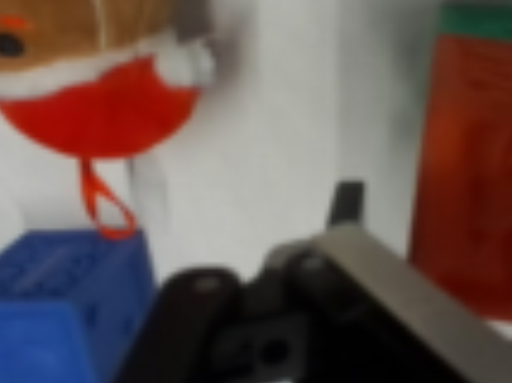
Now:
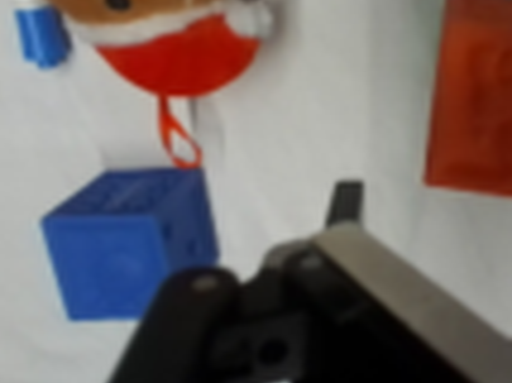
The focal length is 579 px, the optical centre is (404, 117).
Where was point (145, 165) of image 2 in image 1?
[75, 227]
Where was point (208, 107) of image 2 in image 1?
[147, 161]
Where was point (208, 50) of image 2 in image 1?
[131, 103]
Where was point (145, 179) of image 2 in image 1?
[71, 246]
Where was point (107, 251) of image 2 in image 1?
[16, 343]
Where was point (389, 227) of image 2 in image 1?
hidden
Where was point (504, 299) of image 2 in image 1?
out of view
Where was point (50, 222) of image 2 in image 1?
out of view
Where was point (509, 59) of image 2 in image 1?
out of view
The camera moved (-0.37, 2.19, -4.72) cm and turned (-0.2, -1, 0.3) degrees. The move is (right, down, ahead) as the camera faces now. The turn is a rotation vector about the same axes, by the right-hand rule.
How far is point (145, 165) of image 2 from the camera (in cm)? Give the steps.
Same point in image 1: (75, 227)
Lens distortion: small
With the camera's turn undone = (75, 227) rotated by (0.2, 1, -0.3) degrees = (89, 226)
Disparity in y = 226 − 165 = 61 px
Pixels from centre = 226 − 117 = 109 px
Depth = (focal length × move down − pixels from centre × move ahead) ÷ disparity = (579 × 2.19 − 109 × (-4.72)) ÷ 61 = (1268.01 − (-514.48)) ÷ 61 = 1782.49 ÷ 61 = 29.2 cm
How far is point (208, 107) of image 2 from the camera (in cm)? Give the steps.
Same point in image 1: (147, 161)
Lens distortion: small
With the camera's turn undone = (147, 161) rotated by (0.2, 1, -0.3) degrees = (159, 160)
Disparity in y = 160 − 107 = 53 px
Pixels from centre = 160 − 117 = 43 px
Depth = (focal length × move down − pixels from centre × move ahead) ÷ disparity = (579 × 2.19 − 43 × (-4.72)) ÷ 53 = (1268.01 − (-202.96)) ÷ 53 = 1470.97 ÷ 53 = 27.8 cm
